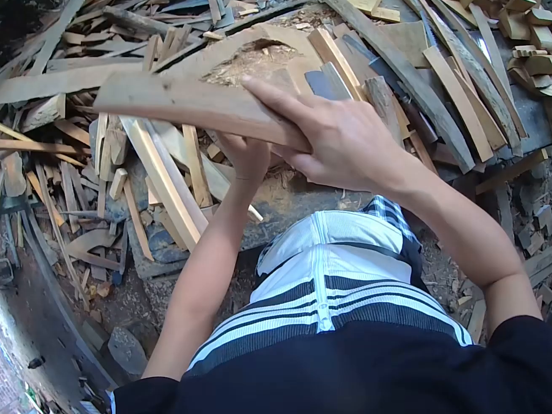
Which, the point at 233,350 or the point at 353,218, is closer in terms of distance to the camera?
the point at 233,350

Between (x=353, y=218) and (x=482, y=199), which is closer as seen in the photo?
(x=353, y=218)

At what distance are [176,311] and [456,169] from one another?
2.425 feet

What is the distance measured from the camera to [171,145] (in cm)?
63.8

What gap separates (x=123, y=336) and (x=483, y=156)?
196.7 centimetres

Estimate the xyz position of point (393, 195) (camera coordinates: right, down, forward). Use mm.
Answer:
(108, -11, 222)

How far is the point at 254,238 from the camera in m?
0.709

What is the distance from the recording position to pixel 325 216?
40.8 centimetres

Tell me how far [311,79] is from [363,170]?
1.560ft

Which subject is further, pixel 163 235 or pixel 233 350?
pixel 163 235

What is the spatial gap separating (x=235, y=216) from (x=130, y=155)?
1.957 feet

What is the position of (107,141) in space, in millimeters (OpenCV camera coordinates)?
(-532, -213, 681)

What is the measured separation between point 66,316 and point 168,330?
78.96 inches

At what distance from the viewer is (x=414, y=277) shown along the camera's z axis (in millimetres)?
366

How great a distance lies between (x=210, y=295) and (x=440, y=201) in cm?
28.5

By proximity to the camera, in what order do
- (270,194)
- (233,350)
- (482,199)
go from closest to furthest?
(233,350), (270,194), (482,199)

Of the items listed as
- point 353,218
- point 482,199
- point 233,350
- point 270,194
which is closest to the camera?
point 233,350

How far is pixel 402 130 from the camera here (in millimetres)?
588

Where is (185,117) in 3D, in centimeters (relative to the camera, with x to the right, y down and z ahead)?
(-7.6, -7.7, 20.3)

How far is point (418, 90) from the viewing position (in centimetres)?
52.3

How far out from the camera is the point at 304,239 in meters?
0.385

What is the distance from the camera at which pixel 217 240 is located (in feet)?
1.072

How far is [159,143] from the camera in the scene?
0.633m
